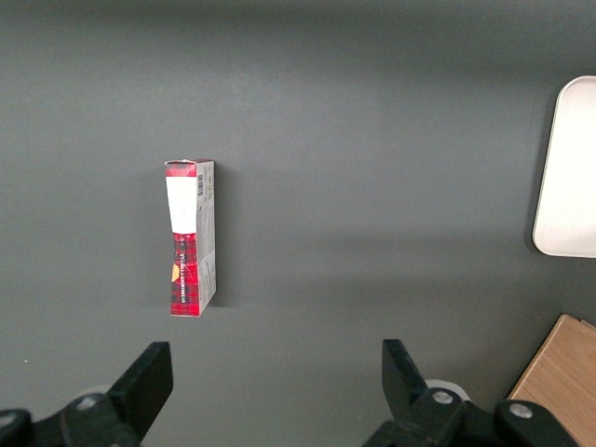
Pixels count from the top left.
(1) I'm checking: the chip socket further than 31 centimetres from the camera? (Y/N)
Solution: not in view
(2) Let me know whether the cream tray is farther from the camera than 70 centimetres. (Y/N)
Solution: N
